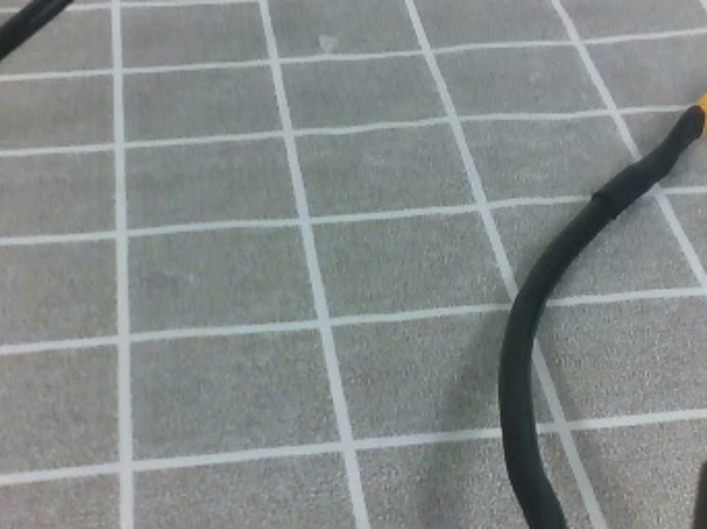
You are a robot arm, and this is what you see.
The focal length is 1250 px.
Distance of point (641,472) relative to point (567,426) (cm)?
Around 1.9cm, point to point.
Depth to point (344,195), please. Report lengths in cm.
Looks like 33.6cm.
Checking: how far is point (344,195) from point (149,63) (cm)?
approx 8.8cm
